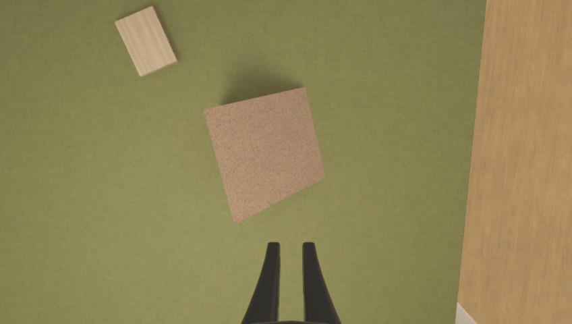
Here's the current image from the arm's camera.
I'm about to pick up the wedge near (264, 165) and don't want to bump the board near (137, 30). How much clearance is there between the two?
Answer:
Around 8.7 cm
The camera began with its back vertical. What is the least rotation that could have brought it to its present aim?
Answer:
Around 81°
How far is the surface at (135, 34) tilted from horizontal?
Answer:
Around 0°
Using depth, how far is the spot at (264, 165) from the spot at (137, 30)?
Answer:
Around 26.4 cm
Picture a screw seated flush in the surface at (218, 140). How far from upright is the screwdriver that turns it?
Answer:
Around 44°
